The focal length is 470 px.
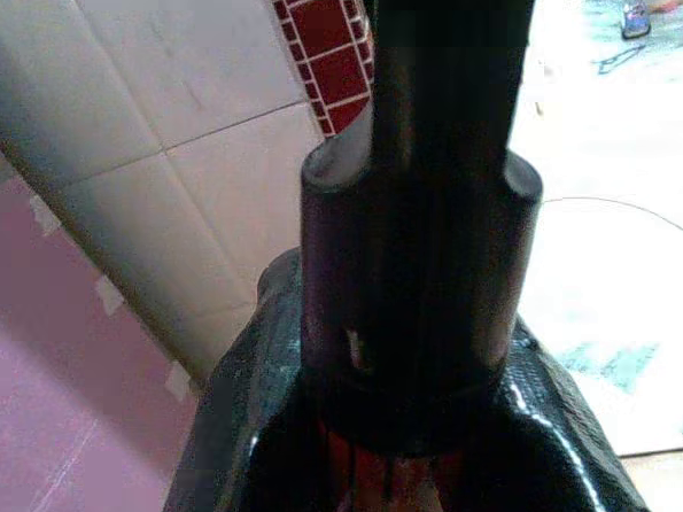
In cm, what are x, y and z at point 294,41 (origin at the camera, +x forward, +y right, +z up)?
(46.4, -4.8, 21.5)

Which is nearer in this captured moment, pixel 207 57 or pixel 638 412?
pixel 207 57

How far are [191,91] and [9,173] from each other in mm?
196

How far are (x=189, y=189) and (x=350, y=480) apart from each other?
56.4cm

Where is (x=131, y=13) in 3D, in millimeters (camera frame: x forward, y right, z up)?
(472, -215, 248)

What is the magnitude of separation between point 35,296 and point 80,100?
0.773 feet

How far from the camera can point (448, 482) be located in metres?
0.063

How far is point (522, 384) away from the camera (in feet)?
0.197

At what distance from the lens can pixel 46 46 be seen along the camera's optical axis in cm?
50.0

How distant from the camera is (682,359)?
0.879 metres

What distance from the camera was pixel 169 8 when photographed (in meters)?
0.464

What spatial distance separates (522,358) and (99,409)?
0.492 metres

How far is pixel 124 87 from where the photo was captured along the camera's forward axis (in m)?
0.515

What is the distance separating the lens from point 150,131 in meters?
0.542

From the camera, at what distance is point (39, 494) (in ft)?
1.240

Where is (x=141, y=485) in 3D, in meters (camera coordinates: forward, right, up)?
(0.475, -0.202, -0.232)

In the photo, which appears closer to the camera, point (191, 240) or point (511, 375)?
point (511, 375)

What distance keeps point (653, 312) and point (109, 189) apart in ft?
3.433

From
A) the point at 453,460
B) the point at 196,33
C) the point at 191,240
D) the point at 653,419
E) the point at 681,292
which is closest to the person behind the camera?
the point at 453,460

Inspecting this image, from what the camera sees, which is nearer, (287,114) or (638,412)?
(287,114)

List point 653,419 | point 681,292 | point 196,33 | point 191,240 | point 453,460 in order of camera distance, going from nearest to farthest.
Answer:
1. point 453,460
2. point 196,33
3. point 191,240
4. point 653,419
5. point 681,292

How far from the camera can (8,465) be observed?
14.32 inches

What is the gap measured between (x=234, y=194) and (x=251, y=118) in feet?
0.333
